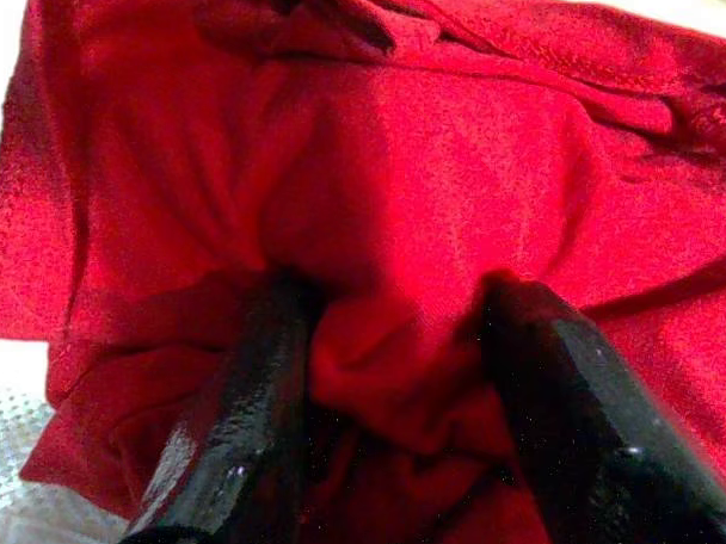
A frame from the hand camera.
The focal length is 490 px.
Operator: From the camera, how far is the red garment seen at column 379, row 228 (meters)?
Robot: About 0.078 m
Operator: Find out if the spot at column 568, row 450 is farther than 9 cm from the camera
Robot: Nope
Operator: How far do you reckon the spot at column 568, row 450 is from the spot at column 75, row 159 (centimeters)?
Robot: About 10.3 cm
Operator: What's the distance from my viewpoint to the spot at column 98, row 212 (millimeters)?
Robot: About 100 mm
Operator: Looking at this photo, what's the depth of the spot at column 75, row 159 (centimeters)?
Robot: About 9.9 cm
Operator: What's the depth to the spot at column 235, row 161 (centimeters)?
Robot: About 9.4 cm
